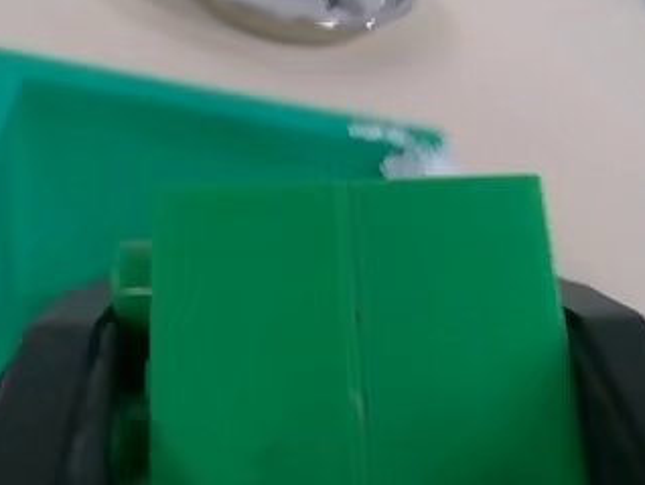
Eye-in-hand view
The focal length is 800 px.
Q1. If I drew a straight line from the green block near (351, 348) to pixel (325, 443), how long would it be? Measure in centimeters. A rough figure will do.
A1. 1 centimeter

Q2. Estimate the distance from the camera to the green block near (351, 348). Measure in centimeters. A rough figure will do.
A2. 8 centimeters

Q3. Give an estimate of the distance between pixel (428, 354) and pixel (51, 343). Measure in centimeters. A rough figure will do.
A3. 4 centimeters

